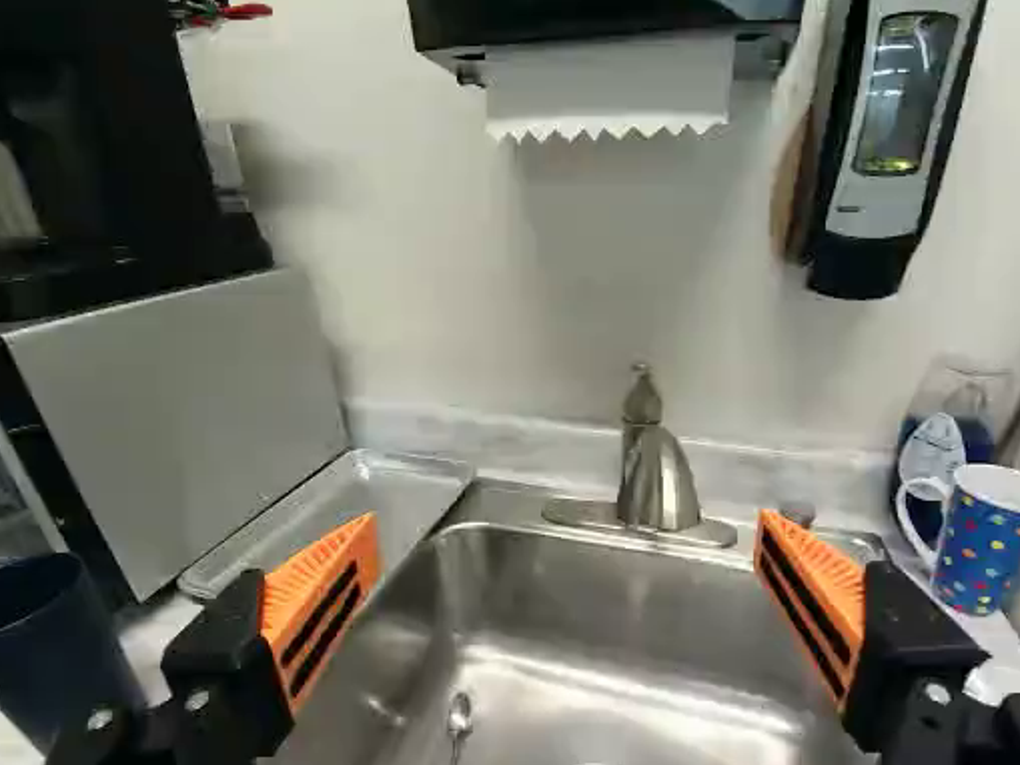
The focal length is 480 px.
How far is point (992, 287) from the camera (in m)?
0.513
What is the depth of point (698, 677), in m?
0.631
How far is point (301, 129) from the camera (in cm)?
64.3
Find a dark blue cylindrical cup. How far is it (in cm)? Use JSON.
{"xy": [51, 655], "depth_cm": 32.4}
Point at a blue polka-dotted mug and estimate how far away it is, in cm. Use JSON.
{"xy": [1004, 539], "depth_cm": 45.3}
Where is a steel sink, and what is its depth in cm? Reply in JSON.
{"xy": [528, 607], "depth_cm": 67.7}
